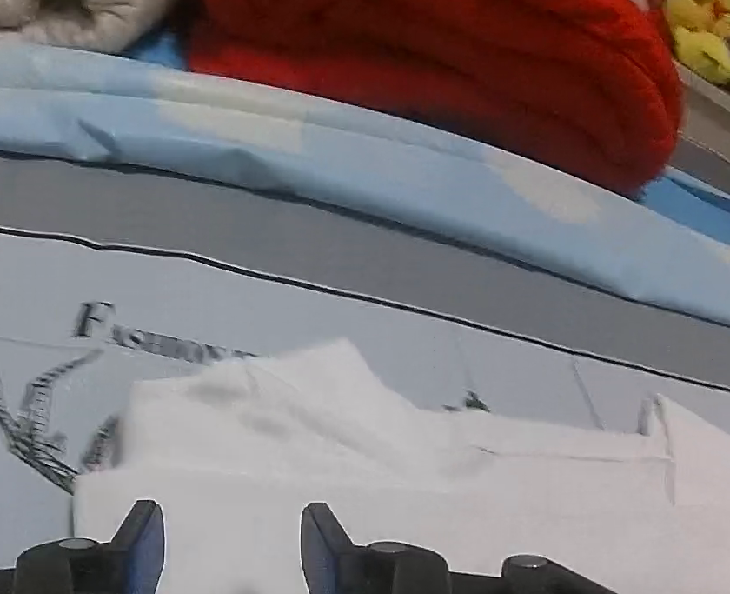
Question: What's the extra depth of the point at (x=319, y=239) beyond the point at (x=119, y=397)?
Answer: Looks like 15.8 centimetres.

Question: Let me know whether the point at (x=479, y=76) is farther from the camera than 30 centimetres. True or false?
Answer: True

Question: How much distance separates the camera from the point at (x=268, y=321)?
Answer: Depth: 34.1 centimetres.

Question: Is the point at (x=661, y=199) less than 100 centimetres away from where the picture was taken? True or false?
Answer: True

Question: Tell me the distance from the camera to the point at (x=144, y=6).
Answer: I'd say 48.7 centimetres.

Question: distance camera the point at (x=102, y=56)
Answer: That's 47.1 centimetres.

